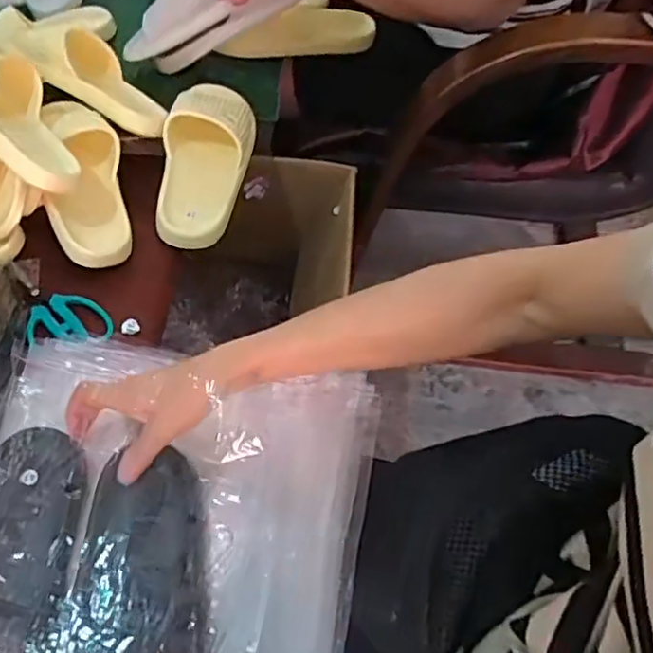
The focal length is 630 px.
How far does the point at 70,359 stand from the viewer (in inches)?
22.20

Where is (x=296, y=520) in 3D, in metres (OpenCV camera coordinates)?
(-0.029, 0.153, 0.497)

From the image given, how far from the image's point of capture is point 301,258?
1.070 m

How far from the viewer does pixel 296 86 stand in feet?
3.230

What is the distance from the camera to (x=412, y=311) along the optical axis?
45.5cm

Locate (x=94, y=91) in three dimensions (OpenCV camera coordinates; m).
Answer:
(-0.292, -0.293, 0.741)

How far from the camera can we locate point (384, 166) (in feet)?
3.296

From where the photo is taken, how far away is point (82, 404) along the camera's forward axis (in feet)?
1.599

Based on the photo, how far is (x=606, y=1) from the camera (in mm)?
917

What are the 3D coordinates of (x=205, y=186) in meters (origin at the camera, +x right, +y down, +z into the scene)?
(-0.153, -0.168, 0.748)

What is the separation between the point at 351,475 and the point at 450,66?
567 mm

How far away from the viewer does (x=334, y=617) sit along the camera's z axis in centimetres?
45.4

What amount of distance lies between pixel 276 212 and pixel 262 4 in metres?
0.287

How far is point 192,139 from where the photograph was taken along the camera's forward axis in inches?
30.10
